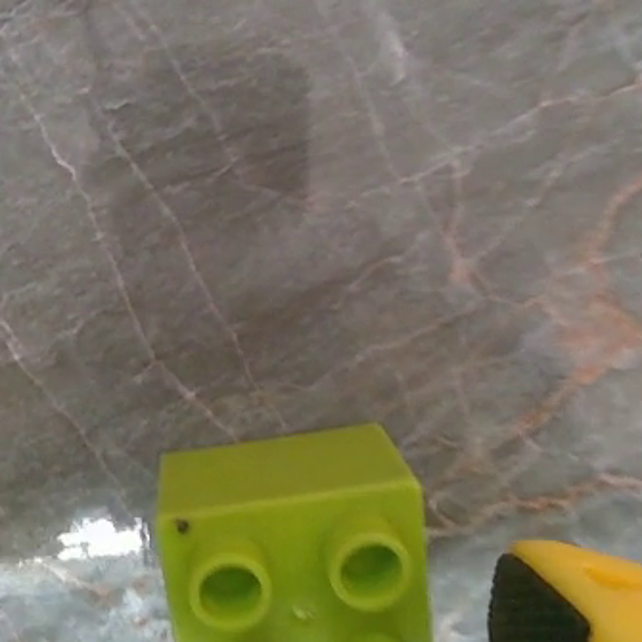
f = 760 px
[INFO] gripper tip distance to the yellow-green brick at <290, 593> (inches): 0.3
